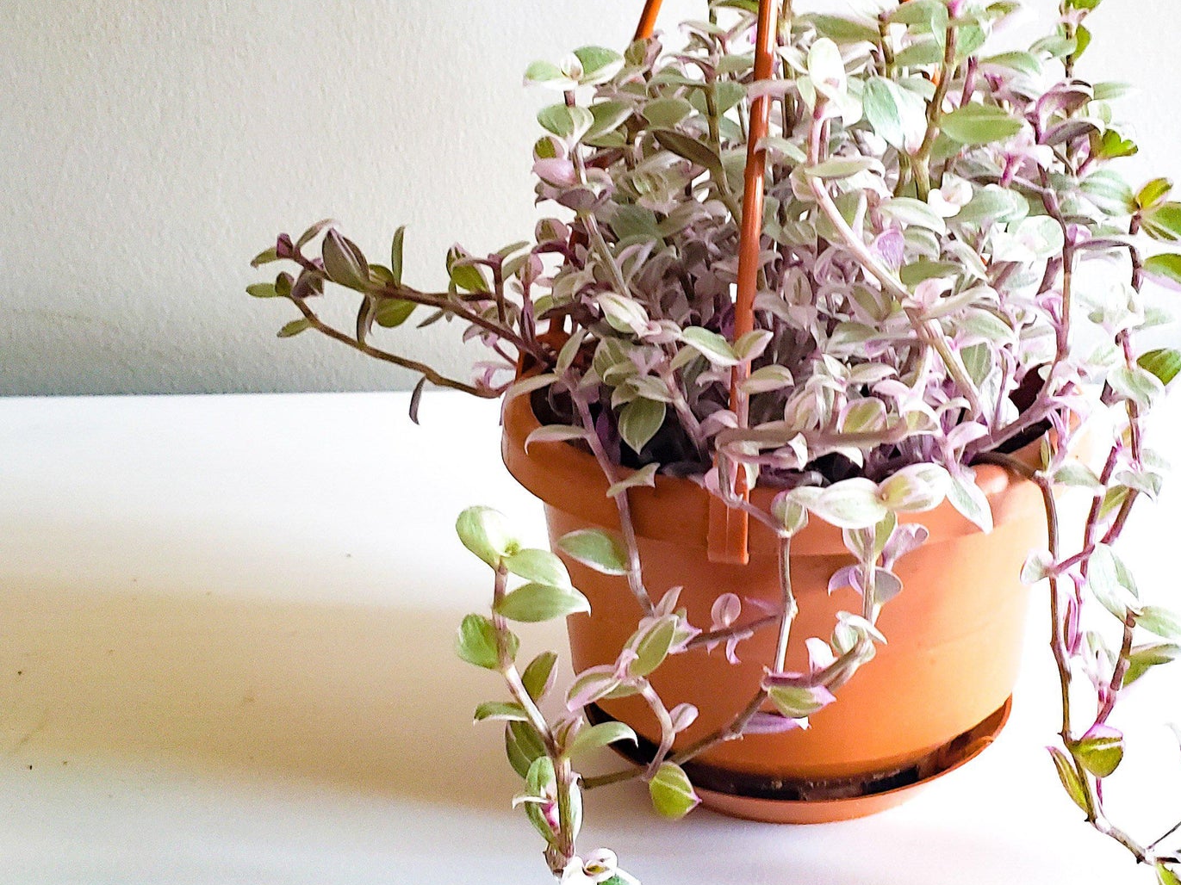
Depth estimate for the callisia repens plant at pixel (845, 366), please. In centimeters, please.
43.6 centimeters
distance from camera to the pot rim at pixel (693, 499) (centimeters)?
43.8 centimeters
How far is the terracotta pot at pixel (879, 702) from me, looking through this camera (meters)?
0.467 meters
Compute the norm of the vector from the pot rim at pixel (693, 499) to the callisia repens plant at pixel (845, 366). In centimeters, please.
4.6 centimeters
